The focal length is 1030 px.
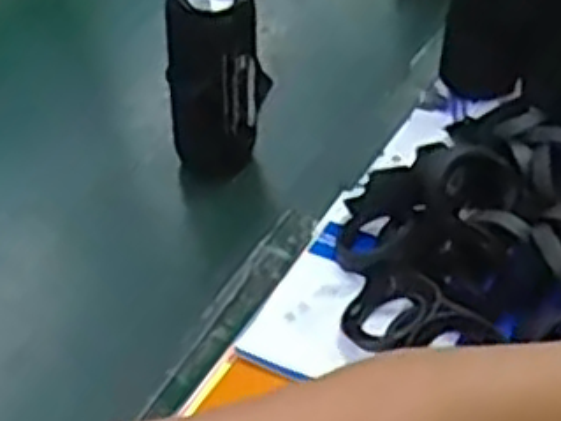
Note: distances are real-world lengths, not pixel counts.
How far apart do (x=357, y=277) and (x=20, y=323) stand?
0.236 metres

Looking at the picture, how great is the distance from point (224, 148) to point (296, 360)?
20.8 cm

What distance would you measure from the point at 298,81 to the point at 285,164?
0.095 m

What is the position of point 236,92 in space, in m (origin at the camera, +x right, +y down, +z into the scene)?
(-0.033, -0.088, 0.767)

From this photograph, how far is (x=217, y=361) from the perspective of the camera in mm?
645

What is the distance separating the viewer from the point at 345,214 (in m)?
0.729

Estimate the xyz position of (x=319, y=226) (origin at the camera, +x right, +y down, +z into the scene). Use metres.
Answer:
(0.027, 0.011, 0.735)

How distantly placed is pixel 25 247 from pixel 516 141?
373mm

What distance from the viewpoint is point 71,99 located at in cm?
105.5

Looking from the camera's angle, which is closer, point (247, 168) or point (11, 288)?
point (11, 288)

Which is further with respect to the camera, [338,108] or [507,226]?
[338,108]

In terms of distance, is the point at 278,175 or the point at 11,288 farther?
the point at 278,175

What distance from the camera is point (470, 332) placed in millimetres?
604

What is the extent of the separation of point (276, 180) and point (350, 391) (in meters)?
0.572

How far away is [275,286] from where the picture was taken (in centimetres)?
69.5

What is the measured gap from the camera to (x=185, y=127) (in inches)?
30.96

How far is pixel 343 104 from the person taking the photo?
0.952 m

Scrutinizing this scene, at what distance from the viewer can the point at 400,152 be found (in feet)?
2.598

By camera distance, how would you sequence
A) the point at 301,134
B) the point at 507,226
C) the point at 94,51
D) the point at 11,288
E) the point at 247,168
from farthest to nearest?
the point at 94,51
the point at 301,134
the point at 247,168
the point at 11,288
the point at 507,226

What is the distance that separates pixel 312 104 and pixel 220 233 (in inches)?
7.86

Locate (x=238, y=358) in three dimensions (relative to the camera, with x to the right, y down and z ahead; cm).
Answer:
(-2.6, 9.2, 63.8)

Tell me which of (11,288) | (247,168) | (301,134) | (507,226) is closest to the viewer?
(507,226)

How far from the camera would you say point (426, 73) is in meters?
0.875
